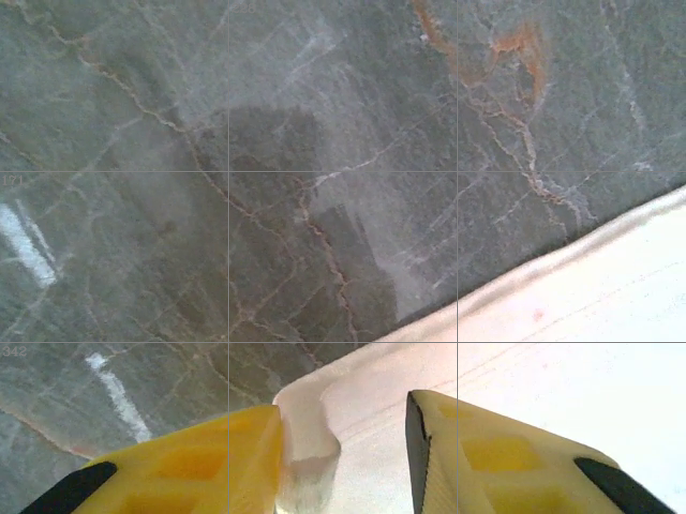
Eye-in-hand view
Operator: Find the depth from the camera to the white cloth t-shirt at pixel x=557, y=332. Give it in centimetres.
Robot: approximately 11.8 cm
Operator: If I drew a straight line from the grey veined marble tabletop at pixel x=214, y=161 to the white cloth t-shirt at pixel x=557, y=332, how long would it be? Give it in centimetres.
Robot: approximately 10.2 cm
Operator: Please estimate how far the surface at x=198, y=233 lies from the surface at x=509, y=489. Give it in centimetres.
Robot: approximately 7.5 cm
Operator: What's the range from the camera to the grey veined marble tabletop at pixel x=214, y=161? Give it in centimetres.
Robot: approximately 9.1 cm
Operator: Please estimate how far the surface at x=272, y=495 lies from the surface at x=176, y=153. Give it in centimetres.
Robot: approximately 7.2 cm
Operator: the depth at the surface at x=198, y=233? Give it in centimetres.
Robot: approximately 9.3 cm
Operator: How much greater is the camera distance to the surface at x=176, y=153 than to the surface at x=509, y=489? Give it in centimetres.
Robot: approximately 3.1 cm
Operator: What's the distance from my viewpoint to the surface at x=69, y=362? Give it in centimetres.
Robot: approximately 9.4 cm
